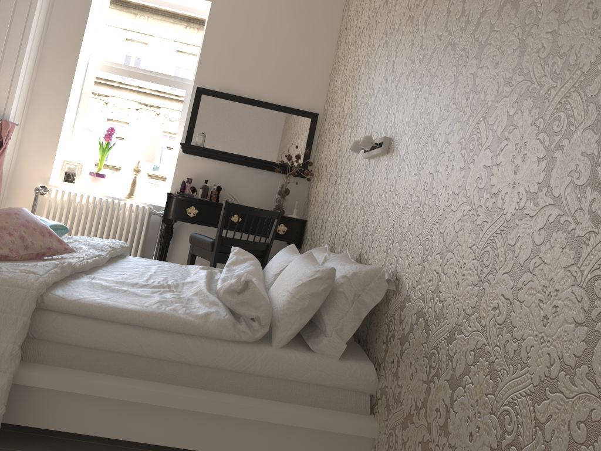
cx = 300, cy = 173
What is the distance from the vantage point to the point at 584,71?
3.17ft

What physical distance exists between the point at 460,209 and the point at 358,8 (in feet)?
8.81

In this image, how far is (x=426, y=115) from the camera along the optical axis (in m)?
1.79

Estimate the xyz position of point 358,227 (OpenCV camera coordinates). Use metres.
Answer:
(0.27, 0.25, 2.41)

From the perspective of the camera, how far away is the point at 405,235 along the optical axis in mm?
1758

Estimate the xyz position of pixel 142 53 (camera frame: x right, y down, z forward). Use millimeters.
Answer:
(-1402, -1069, 4608)

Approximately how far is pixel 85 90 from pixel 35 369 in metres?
3.41

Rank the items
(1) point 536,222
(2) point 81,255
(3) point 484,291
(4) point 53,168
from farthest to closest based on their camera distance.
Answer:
1. (4) point 53,168
2. (2) point 81,255
3. (3) point 484,291
4. (1) point 536,222

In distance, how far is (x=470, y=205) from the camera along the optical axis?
52.0 inches

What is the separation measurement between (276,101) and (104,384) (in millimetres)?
3197

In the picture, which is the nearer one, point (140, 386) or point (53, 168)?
point (140, 386)

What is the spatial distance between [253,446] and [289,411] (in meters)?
0.16

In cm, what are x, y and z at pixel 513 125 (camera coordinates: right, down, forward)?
(49, -11, 119)

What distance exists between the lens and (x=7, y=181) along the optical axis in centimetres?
409

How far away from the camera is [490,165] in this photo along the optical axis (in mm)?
1256

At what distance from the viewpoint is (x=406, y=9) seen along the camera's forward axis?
7.80 feet

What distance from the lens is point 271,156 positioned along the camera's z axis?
4.42 meters

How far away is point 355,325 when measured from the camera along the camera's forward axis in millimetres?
1768

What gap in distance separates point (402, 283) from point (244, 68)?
3123 millimetres

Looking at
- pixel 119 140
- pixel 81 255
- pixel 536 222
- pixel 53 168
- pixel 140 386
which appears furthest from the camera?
pixel 119 140

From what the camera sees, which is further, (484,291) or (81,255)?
(81,255)

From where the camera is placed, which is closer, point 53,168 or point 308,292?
point 308,292

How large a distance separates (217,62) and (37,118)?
152 centimetres
